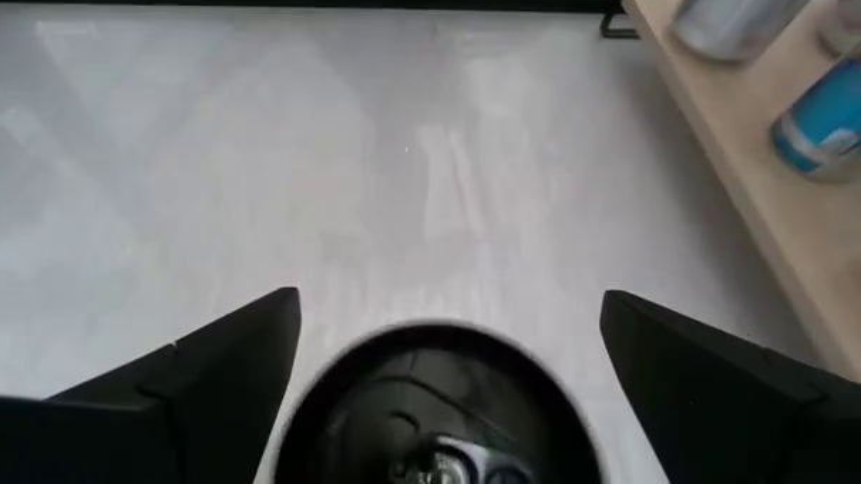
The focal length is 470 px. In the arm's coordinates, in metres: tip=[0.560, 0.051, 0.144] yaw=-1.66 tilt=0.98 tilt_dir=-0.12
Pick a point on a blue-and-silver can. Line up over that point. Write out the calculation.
Blue-and-silver can: at (819, 127)
Where the gripper would land: (420, 437)
Error right in the picture ≈ 0.214 m
Error up in the picture ≈ 0.144 m
Picture right, in the arm's axes = (cos(yaw), sin(yaw)) = (cos(-1.66), sin(-1.66)) = (-0.089, -0.996)
Picture up, in the arm's axes = (-sin(yaw), cos(yaw)) = (0.996, -0.089)
Move = error right × picture right + error up × picture up = 0.214 × (-0.089, -0.996) + 0.144 × (0.996, -0.089) = (0.124, -0.226) m
Target = tip + move = (0.560, 0.051) + (0.124, -0.226) = (0.684, -0.175) m
Length of the move = √(0.124² + (-0.226)²) = 0.258 m
Already lined up (within 0.02 m)? 0.258 ≥ 0.02, so no
